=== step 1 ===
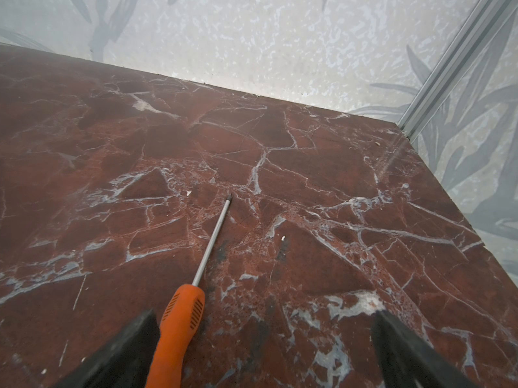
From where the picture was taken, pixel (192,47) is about 37.9 cm away.
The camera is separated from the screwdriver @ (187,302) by 13.7 cm.
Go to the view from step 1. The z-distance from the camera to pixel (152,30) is 36.4 cm.
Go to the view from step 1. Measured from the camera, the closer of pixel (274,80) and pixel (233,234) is pixel (233,234).
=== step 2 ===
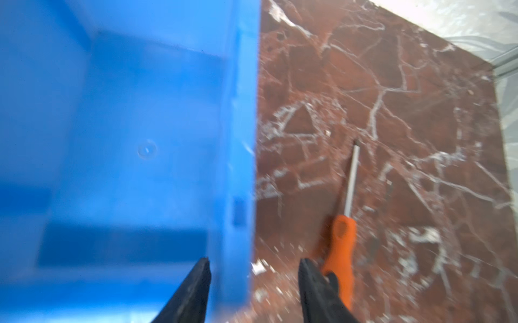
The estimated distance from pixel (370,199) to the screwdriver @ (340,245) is 7.9 cm.
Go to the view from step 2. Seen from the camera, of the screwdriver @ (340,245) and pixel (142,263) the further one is the screwdriver @ (340,245).
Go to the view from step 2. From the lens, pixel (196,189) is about 17.5 cm away.
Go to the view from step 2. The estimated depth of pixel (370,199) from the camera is 22.5 cm.
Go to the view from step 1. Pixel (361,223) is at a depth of 23.6 cm.
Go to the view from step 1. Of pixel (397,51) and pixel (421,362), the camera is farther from pixel (397,51).
